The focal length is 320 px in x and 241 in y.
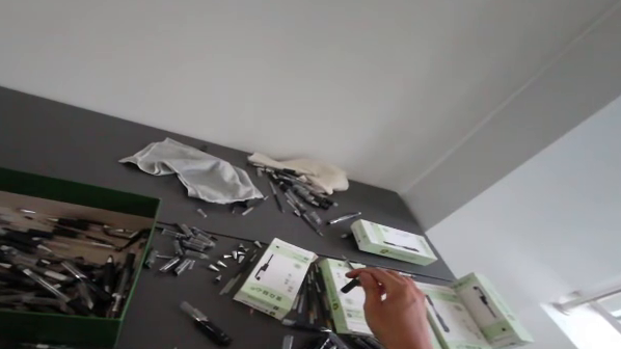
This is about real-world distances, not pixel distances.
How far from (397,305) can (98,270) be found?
1.141 ft

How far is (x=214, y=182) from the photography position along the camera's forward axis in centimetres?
60.0

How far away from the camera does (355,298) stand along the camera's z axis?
0.438 meters

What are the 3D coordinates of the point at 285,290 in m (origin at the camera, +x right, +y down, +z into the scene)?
(-0.028, 0.197, 0.396)

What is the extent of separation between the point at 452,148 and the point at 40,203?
0.878m

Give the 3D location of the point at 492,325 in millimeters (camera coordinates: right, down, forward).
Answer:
(276, 293, 478)

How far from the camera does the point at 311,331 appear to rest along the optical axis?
364 millimetres

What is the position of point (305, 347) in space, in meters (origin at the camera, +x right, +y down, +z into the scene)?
(0.002, 0.267, 0.334)

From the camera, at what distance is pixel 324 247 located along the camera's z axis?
0.558 meters

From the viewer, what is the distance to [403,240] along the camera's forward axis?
650 millimetres

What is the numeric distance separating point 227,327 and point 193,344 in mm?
48

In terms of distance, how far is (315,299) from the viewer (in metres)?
0.435

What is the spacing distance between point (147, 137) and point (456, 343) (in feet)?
2.464

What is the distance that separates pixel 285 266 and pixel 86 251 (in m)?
0.270

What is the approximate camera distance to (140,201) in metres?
0.374

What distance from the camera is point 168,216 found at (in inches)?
18.75

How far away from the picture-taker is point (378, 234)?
2.043 ft
